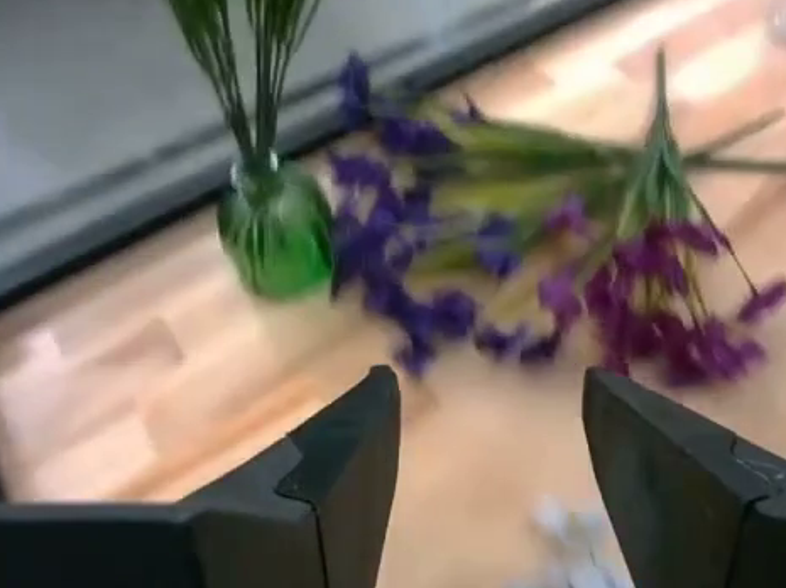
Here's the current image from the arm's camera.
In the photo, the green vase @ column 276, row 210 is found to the left of the gripper.
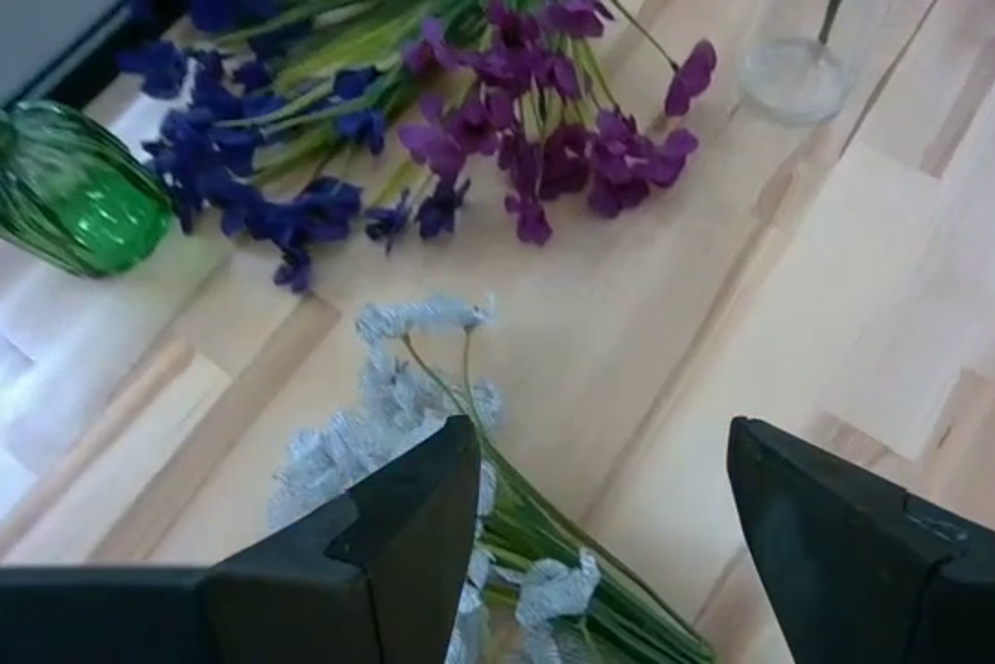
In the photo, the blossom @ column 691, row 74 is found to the right of the gripper.
